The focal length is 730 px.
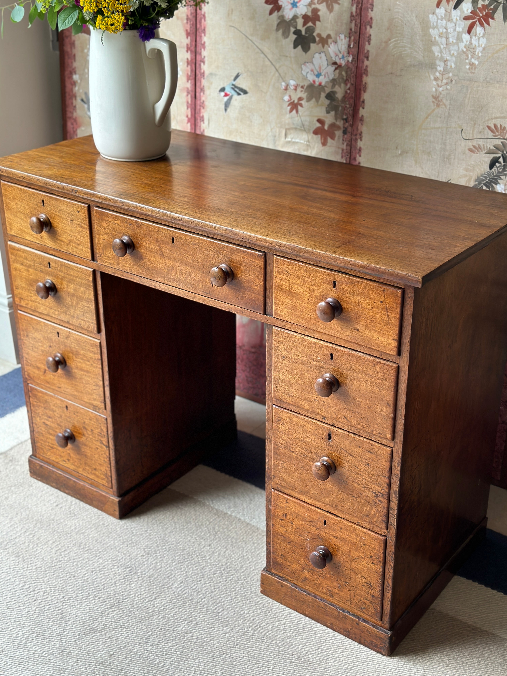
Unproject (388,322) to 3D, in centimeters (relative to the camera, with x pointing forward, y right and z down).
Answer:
(123, 23, -3)

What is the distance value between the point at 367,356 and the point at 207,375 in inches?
35.1

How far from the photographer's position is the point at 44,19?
2.41 metres

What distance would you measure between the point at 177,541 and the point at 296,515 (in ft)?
1.45

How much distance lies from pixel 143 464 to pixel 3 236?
690 millimetres

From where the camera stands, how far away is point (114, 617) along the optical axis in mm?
1610

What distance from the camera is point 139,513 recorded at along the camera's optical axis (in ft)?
6.36

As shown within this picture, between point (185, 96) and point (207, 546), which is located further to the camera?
point (185, 96)

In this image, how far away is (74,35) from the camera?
2.33 m

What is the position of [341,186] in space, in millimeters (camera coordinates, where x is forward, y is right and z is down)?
(1631, 198, -340)

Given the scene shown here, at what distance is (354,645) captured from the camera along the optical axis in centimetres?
154

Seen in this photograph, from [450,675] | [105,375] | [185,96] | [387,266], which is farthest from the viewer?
[185,96]

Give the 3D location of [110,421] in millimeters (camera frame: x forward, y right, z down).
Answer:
(1803, -353, 207)

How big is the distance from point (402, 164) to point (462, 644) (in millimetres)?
1128

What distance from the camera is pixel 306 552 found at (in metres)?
1.54

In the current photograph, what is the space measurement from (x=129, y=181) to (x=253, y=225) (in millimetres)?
391

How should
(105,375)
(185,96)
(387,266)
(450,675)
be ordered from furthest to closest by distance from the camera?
(185,96)
(105,375)
(450,675)
(387,266)

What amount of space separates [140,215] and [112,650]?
0.91m

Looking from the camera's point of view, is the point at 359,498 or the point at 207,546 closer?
the point at 359,498

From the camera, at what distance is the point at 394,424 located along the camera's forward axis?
1.30 metres

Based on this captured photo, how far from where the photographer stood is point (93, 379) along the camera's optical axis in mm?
1793

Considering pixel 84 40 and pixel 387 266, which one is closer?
pixel 387 266

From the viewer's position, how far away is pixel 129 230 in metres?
1.54
